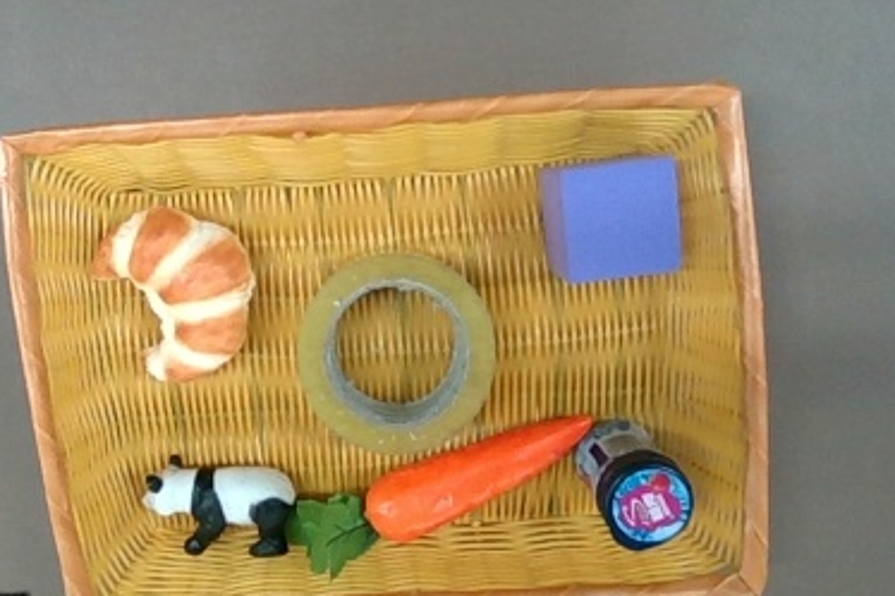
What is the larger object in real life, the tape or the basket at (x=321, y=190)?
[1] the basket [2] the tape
1
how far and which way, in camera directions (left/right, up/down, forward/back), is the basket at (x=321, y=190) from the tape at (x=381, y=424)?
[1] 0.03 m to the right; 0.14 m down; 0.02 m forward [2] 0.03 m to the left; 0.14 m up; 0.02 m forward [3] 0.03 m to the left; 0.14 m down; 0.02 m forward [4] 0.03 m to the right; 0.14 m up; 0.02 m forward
2
